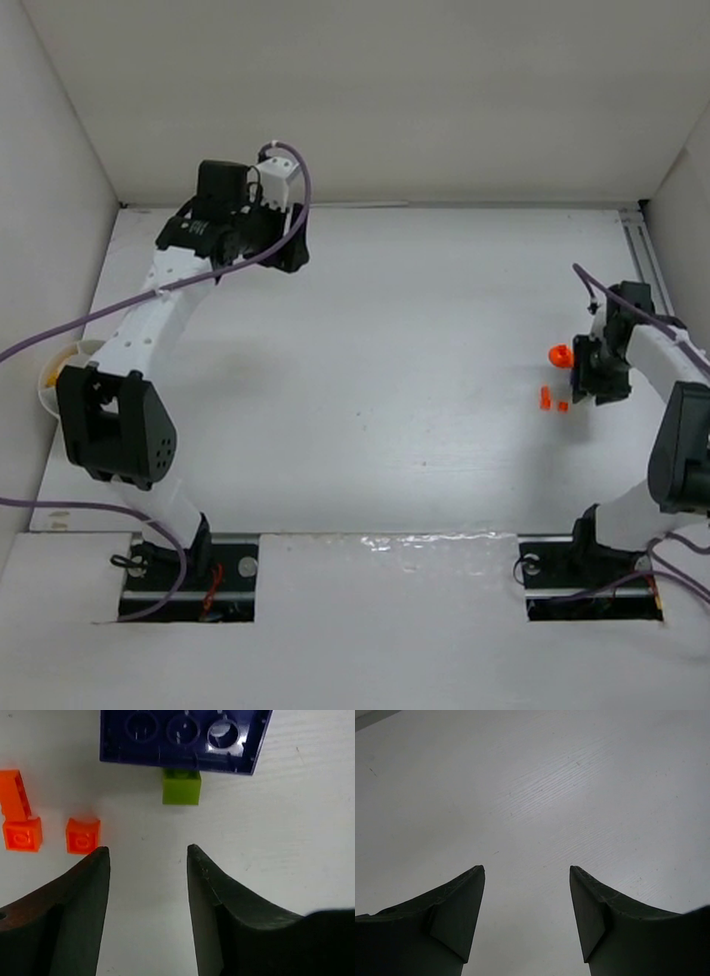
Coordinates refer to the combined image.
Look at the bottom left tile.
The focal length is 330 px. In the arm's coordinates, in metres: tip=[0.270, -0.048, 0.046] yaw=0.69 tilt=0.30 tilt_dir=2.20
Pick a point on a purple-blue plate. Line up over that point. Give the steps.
Purple-blue plate: at (183, 725)
Where the gripper would land: (148, 824)
Gap right in the picture ≈ 0.015 m
Gap up in the picture ≈ 0.055 m
Picture right, in the arm's axes = (cos(yaw), sin(yaw)) = (cos(0.69), sin(0.69)) = (0.771, 0.637)
Picture up, in the arm's axes = (-sin(yaw), cos(yaw)) = (-0.637, 0.771)
Move = gap right × picture right + gap up × picture up = 0.015 × (0.771, 0.637) + 0.055 × (-0.637, 0.771) = (-0.023, 0.052) m
Goal = tip + move = (0.270, -0.048) + (-0.023, 0.052) = (0.247, 0.004) m
Length of the move = √((-0.023)² + 0.052²) = 0.057 m
Lined up before moving (within 0.02 m)? 0.057 ≥ 0.02, so no
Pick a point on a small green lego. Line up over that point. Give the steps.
Small green lego: at (182, 786)
Where the gripper would land: (148, 824)
Gap right in the picture ≈ 0.015 m
Gap up in the picture ≈ 0.029 m
Picture right, in the arm's axes = (cos(yaw), sin(yaw)) = (cos(0.69), sin(0.69)) = (0.771, 0.637)
Picture up, in the arm's axes = (-sin(yaw), cos(yaw)) = (-0.637, 0.771)
Move = gap right × picture right + gap up × picture up = 0.015 × (0.771, 0.637) + 0.029 × (-0.637, 0.771) = (-0.007, 0.032) m
Goal = tip + move = (0.270, -0.048) + (-0.007, 0.032) = (0.263, -0.016) m
Length of the move = √((-0.007)² + 0.032²) = 0.033 m
Lined up before moving (within 0.02 m)? 0.033 ≥ 0.02, so no
